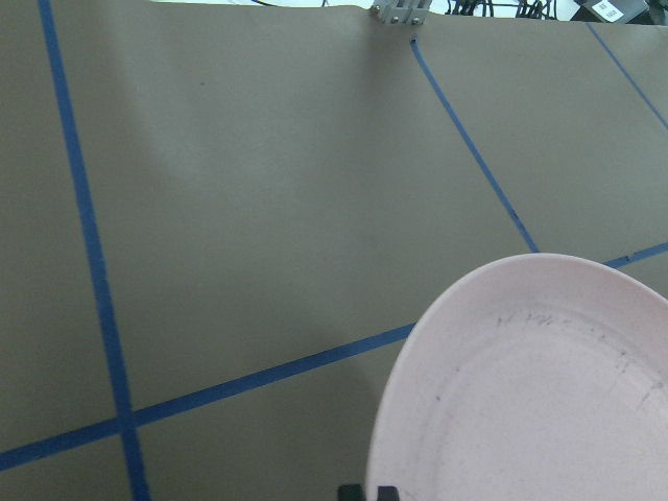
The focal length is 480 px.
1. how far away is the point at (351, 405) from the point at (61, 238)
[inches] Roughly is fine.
9 in
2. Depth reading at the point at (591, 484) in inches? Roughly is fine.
8 in
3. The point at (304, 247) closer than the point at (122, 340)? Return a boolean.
false
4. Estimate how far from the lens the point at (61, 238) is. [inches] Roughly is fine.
13 in
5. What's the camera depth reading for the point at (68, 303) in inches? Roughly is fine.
13 in
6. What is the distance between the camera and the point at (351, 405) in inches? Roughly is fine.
14 in
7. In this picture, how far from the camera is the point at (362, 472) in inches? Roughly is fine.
13 in
